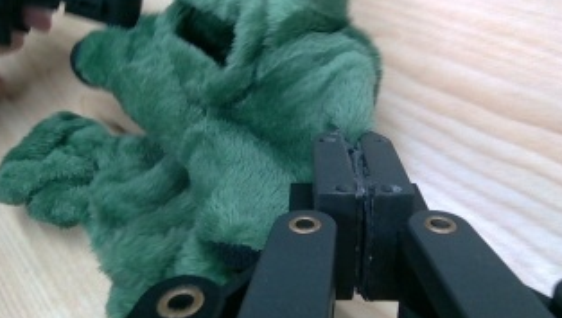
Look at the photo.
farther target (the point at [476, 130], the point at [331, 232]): point at [476, 130]
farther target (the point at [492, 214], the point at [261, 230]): point at [492, 214]
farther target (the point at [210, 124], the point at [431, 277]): point at [210, 124]
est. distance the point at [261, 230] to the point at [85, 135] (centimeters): 14
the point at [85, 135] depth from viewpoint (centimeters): 21
